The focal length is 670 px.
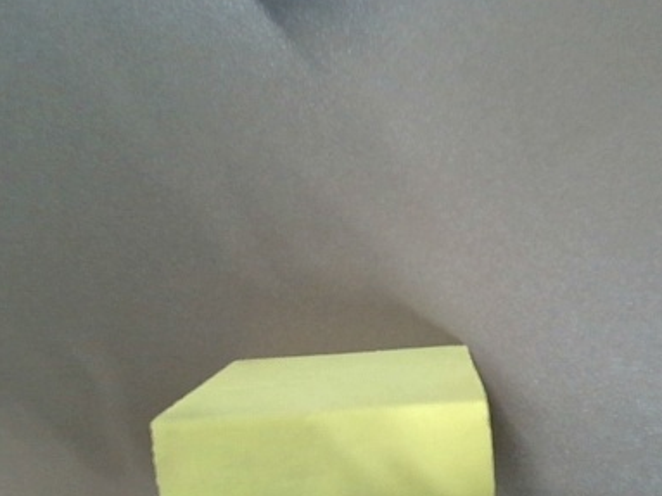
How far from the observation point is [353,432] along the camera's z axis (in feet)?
0.384

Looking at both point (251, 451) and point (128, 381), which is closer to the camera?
point (251, 451)

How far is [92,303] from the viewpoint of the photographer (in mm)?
187

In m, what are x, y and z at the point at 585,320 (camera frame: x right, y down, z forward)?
(0.066, 0.019, 0.168)

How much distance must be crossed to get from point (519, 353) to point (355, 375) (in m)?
0.050

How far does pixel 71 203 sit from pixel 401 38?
0.318 ft

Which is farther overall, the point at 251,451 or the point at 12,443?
the point at 12,443

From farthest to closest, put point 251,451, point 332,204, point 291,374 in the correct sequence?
1. point 332,204
2. point 291,374
3. point 251,451

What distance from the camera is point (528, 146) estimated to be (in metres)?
0.169

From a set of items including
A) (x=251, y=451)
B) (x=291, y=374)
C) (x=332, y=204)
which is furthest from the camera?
(x=332, y=204)

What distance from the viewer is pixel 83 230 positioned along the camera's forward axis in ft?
0.611

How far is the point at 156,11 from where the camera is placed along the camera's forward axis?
0.181m

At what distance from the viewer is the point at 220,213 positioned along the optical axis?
0.181 m

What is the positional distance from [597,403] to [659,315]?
0.028 meters

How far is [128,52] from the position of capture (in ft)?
0.599

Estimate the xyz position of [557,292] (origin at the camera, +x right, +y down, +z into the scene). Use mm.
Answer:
(58, 12, 169)

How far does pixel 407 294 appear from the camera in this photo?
175mm

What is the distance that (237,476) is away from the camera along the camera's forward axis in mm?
119

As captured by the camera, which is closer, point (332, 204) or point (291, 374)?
point (291, 374)

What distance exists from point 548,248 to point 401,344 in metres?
0.045

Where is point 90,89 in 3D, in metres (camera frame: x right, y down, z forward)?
(-0.063, -0.041, 0.184)

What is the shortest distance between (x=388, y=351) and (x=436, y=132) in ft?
0.189

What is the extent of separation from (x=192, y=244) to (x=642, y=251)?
0.117 metres
